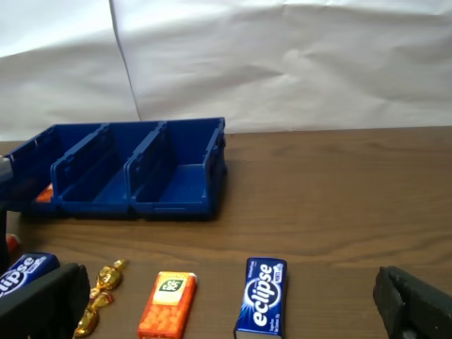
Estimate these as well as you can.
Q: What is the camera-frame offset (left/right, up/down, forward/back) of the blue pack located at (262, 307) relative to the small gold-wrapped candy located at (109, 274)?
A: right by 15.1 centimetres, down by 0.6 centimetres, back by 6.2 centimetres
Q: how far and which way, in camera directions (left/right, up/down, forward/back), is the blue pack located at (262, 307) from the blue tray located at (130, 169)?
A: right by 14.9 centimetres, down by 11.4 centimetres, back by 12.1 centimetres
